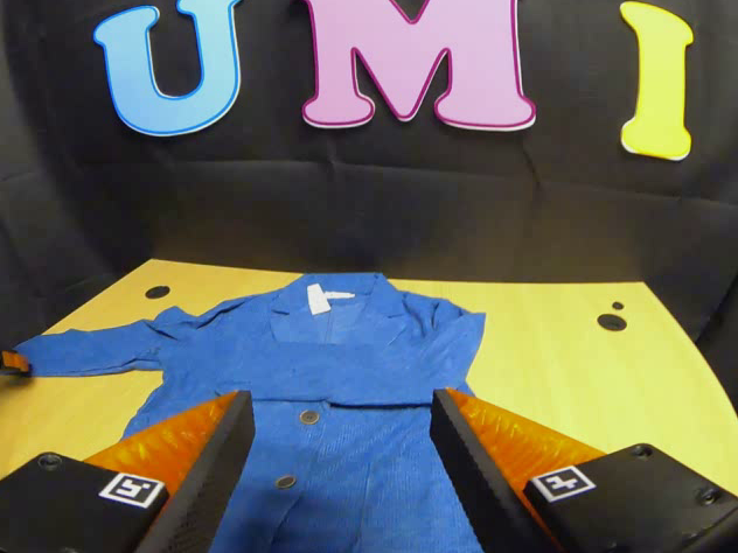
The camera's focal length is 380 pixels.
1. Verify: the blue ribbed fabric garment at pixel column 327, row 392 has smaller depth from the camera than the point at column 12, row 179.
yes
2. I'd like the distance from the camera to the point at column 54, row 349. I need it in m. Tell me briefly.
Measured from the camera, the point at column 54, row 349 is 0.463m away.
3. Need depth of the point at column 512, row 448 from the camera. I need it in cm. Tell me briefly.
The point at column 512, row 448 has a depth from the camera of 9.8cm.
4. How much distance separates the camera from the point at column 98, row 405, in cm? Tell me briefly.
Looking through the camera, the point at column 98, row 405 is about 38.0cm away.
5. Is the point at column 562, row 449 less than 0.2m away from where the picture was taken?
yes
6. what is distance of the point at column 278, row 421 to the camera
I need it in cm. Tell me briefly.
In this image, the depth of the point at column 278, row 421 is roughly 37.7cm.
